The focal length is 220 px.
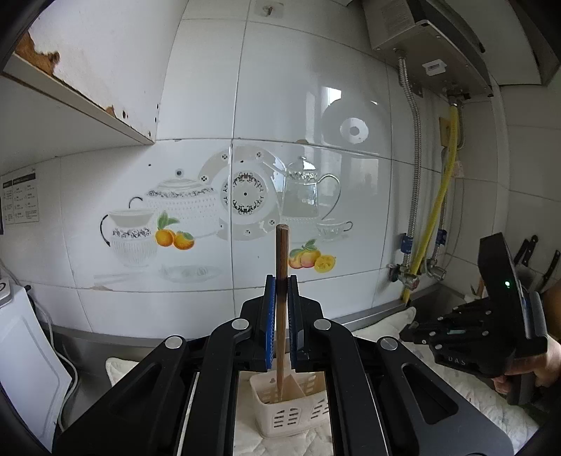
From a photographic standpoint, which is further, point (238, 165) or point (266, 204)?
point (266, 204)

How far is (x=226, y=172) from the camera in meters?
0.317

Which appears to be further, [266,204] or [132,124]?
[266,204]

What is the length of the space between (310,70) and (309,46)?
0.061 m

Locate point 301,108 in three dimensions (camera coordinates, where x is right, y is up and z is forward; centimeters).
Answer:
(3.2, 20.2, 33.0)

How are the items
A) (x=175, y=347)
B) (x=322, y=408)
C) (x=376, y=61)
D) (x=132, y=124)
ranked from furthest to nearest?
1. (x=376, y=61)
2. (x=322, y=408)
3. (x=132, y=124)
4. (x=175, y=347)

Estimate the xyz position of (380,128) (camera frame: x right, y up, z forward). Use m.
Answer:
(0.205, 0.206, 0.388)

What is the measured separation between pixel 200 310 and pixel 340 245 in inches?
11.53

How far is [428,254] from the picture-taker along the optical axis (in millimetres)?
492

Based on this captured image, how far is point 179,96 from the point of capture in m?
0.264

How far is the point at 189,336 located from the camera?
353 mm

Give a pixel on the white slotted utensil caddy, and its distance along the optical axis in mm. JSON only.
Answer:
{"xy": [288, 412], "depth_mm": 220}

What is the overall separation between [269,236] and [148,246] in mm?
206

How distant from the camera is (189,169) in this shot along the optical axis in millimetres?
297

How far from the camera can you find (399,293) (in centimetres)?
51.4

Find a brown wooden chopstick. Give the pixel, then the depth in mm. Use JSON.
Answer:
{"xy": [281, 253], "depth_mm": 119}

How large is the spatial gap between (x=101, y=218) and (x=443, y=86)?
803mm

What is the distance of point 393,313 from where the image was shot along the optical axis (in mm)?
487

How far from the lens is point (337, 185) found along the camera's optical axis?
382mm
